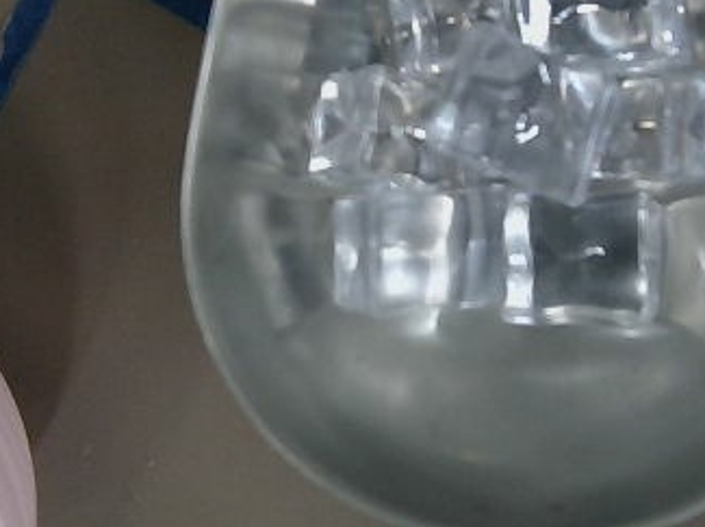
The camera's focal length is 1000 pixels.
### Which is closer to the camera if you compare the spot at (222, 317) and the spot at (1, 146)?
spot at (222, 317)

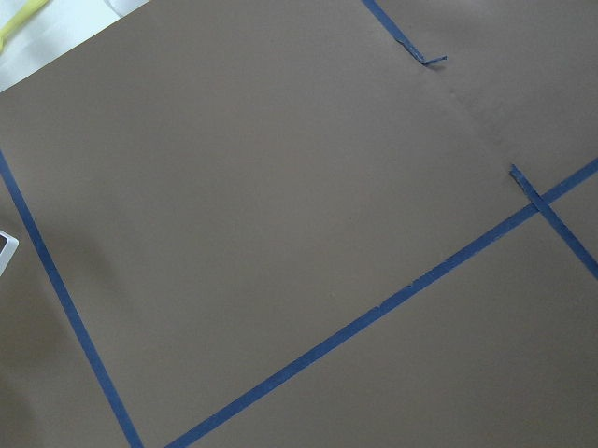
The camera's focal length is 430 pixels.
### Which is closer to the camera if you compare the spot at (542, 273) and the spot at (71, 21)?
spot at (542, 273)

